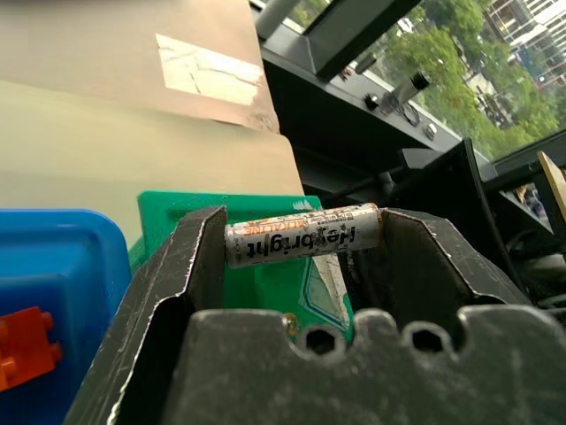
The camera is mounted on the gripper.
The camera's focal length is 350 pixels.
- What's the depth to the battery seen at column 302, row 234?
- Roughly 108 millimeters from the viewpoint.
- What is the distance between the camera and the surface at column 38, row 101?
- Somewhere near 221 millimeters.
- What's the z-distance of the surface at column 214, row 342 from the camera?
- 55 millimeters, roughly.
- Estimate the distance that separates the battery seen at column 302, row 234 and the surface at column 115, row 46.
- My estimate is 267 millimeters.
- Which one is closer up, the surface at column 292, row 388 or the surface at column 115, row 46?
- The surface at column 292, row 388 is nearer the lens.
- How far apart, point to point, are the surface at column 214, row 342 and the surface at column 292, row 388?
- Close to 15 millimeters.
